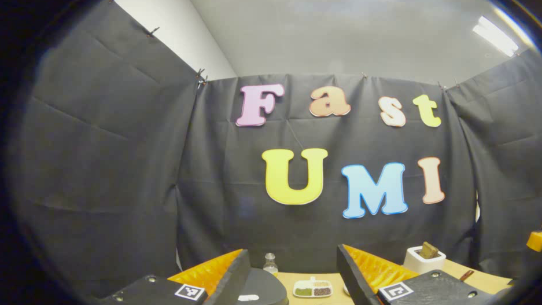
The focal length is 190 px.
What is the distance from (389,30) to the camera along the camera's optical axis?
1430mm

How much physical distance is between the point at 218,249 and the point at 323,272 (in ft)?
2.00

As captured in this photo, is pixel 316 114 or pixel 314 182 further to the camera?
pixel 316 114

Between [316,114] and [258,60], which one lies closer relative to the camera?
[316,114]

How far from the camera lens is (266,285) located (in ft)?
1.37

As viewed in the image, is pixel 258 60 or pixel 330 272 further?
pixel 258 60

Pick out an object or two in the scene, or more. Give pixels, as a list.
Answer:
- cooker (258, 304)

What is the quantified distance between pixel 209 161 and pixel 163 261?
75.6 centimetres

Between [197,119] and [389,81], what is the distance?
4.554 feet

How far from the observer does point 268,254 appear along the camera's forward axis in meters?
0.72

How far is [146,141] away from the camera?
867 mm

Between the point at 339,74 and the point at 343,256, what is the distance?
1319mm

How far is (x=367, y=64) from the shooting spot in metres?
2.16

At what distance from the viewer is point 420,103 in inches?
35.74

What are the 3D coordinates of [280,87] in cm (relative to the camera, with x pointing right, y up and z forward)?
(5.5, 51.7, 121.3)

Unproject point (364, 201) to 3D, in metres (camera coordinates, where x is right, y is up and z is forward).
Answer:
(0.475, -0.286, 0.833)

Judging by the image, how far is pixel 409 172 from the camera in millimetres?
800

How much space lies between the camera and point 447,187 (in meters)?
0.69
